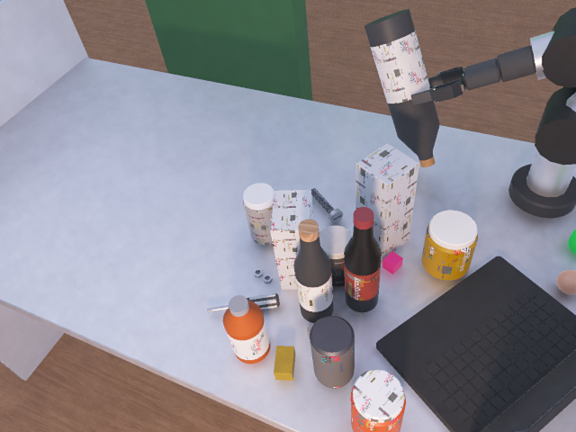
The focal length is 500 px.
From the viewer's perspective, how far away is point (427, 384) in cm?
77.6

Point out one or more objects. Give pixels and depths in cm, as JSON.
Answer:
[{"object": "box", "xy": [388, 194], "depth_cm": 81.9}, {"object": "ball", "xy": [567, 282], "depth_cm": 84.4}, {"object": "bottle", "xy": [362, 264], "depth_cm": 77.9}]

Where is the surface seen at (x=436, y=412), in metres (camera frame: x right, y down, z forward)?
(0.224, 0.296, 0.749)

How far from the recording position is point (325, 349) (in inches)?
28.13

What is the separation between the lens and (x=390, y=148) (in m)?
0.856

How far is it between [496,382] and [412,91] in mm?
538

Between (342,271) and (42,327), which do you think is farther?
(42,327)

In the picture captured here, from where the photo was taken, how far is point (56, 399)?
1.652m

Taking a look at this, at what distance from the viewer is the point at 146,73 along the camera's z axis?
1483mm

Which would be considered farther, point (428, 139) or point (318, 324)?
point (428, 139)

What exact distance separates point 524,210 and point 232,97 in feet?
2.579

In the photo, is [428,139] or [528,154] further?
[528,154]

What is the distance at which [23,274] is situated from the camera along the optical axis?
3.346ft

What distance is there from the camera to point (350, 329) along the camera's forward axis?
73.1cm

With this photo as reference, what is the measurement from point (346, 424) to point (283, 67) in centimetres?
148.6

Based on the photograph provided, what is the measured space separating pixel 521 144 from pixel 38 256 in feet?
3.567

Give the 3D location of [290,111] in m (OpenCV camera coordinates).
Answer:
(0.006, -0.273, 1.292)

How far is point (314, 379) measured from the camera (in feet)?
2.668
